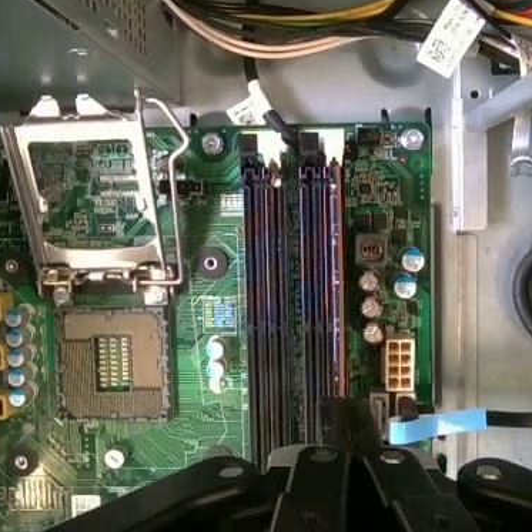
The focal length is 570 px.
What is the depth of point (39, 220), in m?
0.196
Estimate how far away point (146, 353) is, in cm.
20.7
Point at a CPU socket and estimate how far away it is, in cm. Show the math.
Location: (113, 365)
Opposite edges: (57, 364), (167, 364)
Span in the image = 167 − 57 = 110 px
Real span ≈ 4.1 cm
Distance from the camera = focal length × real span ÷ span in the image = 570 × 4.1 ÷ 110 = 21.2 cm
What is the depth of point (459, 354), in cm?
22.1
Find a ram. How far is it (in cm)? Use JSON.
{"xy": [335, 280], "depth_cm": 19.6}
